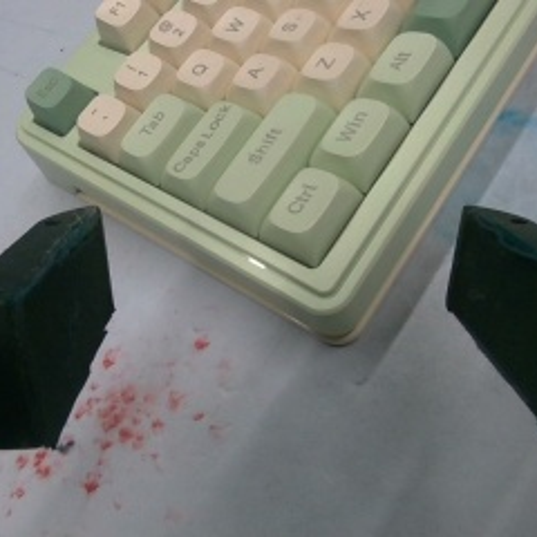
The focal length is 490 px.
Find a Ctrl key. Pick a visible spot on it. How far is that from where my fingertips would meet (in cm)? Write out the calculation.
Where the fingertips would meet: at (277, 248), depth ≈ 10.8 cm
Ctrl key: at (307, 206), depth ≈ 11.7 cm
Forward = object depth - fingertip depth = 11.7 - 10.8 = 0.9 cm
Right of the fingertips ≈ 0.8 cm
Down from the fingertips ≈ -1.0 cm
Distance = sqrt(forward^2 + right^2 + down^2) = sqrt(0.9^2 + 0.8^2 + (-1.0)^2) = 1.6 cm
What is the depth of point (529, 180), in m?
0.131
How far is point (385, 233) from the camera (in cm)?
11.7
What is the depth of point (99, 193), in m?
0.160
